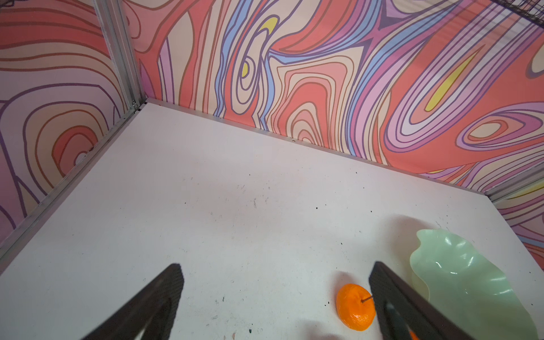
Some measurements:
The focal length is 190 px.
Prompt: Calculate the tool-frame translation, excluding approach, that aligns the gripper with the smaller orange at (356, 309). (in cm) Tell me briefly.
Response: I'd say 12.8 cm right and 22.6 cm down.

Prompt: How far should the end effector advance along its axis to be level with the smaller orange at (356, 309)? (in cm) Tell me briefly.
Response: About 10.6 cm.

